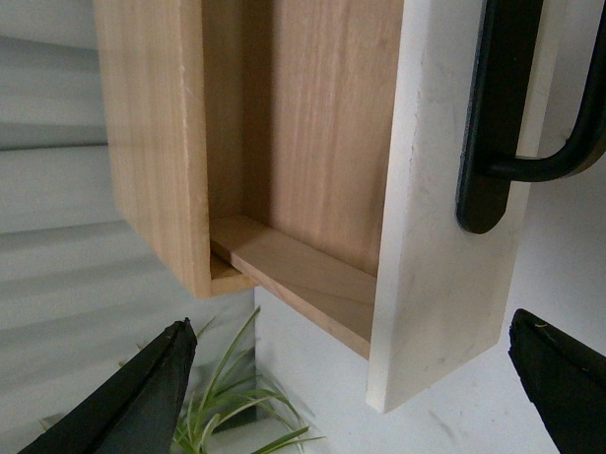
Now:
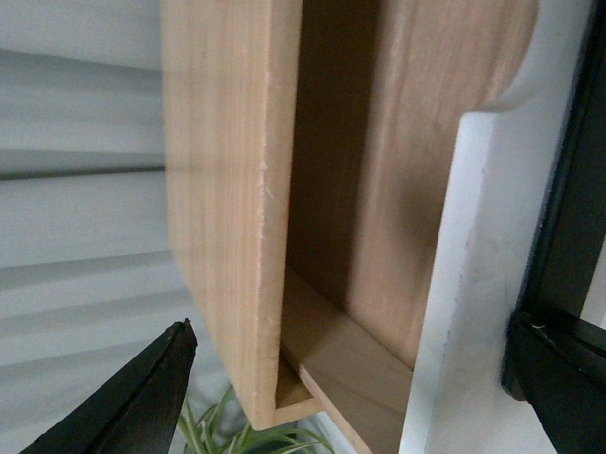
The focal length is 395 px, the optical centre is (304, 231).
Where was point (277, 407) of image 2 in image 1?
[212, 278]
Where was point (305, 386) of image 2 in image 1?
[236, 268]
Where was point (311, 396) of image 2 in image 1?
[241, 272]
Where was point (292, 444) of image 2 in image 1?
[250, 403]
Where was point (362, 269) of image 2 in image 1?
[279, 181]
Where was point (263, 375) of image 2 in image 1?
[198, 247]
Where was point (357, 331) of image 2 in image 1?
[279, 232]
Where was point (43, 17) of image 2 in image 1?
out of view
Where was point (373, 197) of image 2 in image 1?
[281, 118]
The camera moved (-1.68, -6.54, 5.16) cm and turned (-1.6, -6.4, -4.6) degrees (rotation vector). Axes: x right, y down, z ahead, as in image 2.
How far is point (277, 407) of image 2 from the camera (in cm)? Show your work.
Same point in image 1: (212, 278)
Lens distortion: small
Without the rotation = (212, 278) rotated by (1.6, 6.4, 4.6) degrees = (255, 260)
Shift in y = 260 - 407 = -147 px
Pixels from centre = 260 - 231 = 29 px
Depth = (focal length * move down - pixels from centre * move ahead) / shift = (395 * (-6.54) - 29 * 5.16) / (-147) = (-2583.3 - 149.64) / (-147) = -2732.94 / (-147) = 18.6 cm
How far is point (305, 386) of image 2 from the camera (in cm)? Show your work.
Same point in image 1: (236, 268)
Lens distortion: small
Without the rotation = (236, 268) rotated by (1.6, 6.4, 4.6) degrees = (279, 253)
Shift in y = 253 - 386 = -133 px
Pixels from centre = 253 - 231 = 22 px
Depth = (focal length * move down - pixels from centre * move ahead) / shift = (395 * (-6.54) - 22 * 5.16) / (-133) = (-2583.3 - 113.52) / (-133) = -2696.82 / (-133) = 20.3 cm
